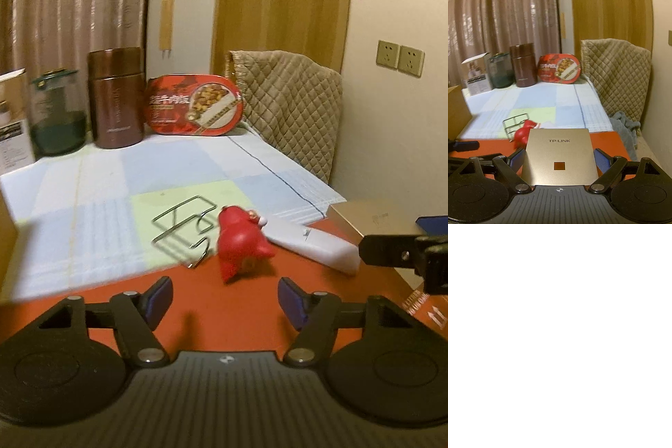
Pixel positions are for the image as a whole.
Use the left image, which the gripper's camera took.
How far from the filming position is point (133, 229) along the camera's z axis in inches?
10.75

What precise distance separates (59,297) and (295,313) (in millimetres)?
201

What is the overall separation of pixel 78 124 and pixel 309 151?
2.133 ft

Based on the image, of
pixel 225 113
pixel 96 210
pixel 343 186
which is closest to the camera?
pixel 96 210

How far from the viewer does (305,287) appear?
22.6cm

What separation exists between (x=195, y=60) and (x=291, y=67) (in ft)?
0.880

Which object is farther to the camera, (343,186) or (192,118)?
(343,186)

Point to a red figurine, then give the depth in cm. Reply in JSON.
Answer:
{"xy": [241, 241], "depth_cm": 21.7}

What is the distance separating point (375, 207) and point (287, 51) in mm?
644

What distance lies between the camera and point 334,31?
616 millimetres

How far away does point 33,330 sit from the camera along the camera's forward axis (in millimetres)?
59

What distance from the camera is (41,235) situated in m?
0.248

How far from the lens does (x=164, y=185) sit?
1.146 feet

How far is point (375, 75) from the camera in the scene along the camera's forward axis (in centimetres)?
62.2

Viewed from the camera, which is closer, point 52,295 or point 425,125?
point 52,295

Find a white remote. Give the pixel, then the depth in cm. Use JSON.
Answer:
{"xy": [316, 245], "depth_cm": 25.0}

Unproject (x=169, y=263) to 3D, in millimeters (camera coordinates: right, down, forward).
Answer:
(-52, 37, 239)

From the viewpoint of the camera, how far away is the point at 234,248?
21.6cm

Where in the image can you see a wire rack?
(182, 229)

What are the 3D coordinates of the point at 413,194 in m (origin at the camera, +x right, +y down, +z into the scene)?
(0.589, -0.089, 0.638)
